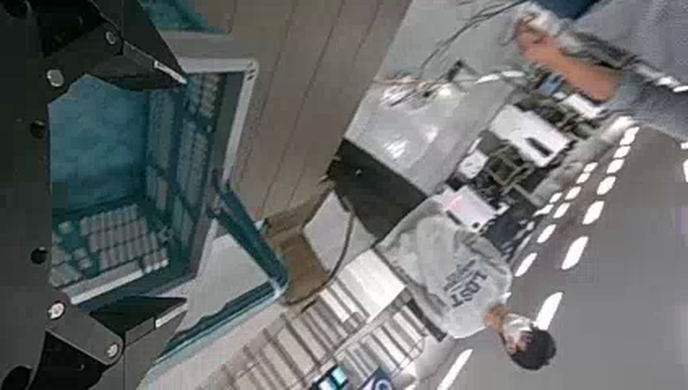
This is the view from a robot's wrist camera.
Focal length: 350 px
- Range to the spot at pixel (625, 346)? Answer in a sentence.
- The distance from the camera to the spot at pixel (625, 346) is 3.16 m.
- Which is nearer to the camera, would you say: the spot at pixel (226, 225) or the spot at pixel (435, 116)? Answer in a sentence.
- The nearer to the camera, of the spot at pixel (226, 225) and the spot at pixel (435, 116), is the spot at pixel (226, 225).
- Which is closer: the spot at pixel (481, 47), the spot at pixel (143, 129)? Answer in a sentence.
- From the camera's viewpoint, the closer of the spot at pixel (481, 47) and the spot at pixel (143, 129) is the spot at pixel (143, 129).
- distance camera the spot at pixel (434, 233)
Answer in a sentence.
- The distance between the lens and the spot at pixel (434, 233) is 1.80 m.
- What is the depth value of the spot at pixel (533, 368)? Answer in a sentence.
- Measured from the camera, the spot at pixel (533, 368) is 1.59 m away.
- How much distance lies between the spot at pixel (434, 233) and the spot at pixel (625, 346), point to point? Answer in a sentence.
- The actual distance between the spot at pixel (434, 233) and the spot at pixel (625, 346) is close to 2.74 m.
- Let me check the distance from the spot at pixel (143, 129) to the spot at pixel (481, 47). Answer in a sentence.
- The segment joining the spot at pixel (143, 129) and the spot at pixel (481, 47) has a length of 3.33 m.
